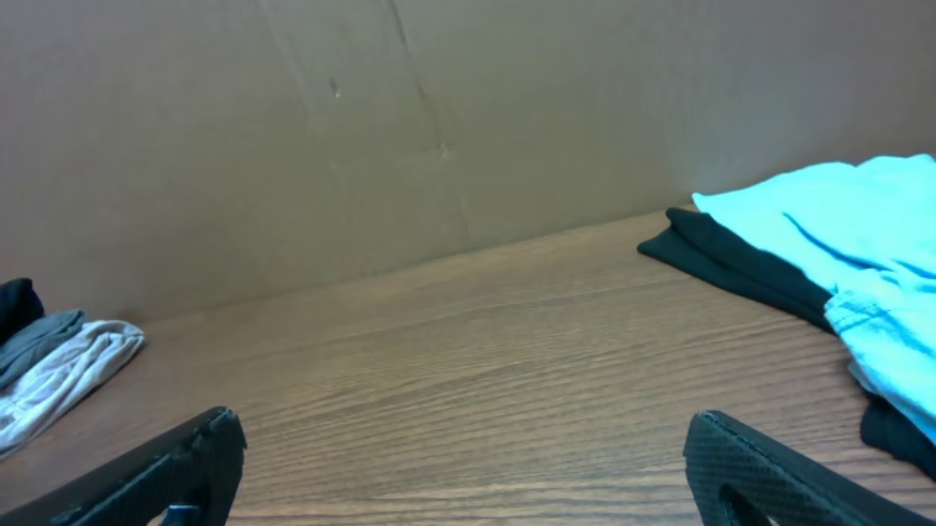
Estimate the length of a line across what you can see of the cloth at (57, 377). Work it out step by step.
Actual size ≈ 6.9 cm
Endpoints: (42, 359), (77, 402)
Size in pixels = √((77 − 42)² + (402 − 359)²) = 55 px
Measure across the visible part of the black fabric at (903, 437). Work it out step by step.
Actual size ≈ 2.1 cm
Endpoints: (893, 457), (911, 423)
Size in pixels = √((911 − 893)² + (457 − 423)²) = 38 px
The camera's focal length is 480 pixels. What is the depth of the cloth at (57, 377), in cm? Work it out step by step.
Distance from the camera = focal length × actual size ÷ size in pixels = 480 × 6.9 ÷ 55 = 60.2 cm
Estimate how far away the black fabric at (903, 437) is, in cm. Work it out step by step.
Distance from the camera = focal length × actual size ÷ size in pixels = 480 × 2.1 ÷ 38 = 26.5 cm
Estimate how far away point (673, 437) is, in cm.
29.9
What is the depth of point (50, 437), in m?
0.53
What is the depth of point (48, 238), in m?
0.71
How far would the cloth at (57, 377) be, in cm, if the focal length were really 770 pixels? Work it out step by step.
Distance from the camera = focal length × actual size ÷ size in pixels = 770 × 6.9 ÷ 55 = 96.6 cm
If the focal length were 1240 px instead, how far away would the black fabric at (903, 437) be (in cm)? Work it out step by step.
Distance from the camera = focal length × actual size ÷ size in pixels = 1240 × 2.1 ÷ 38 = 68.5 cm
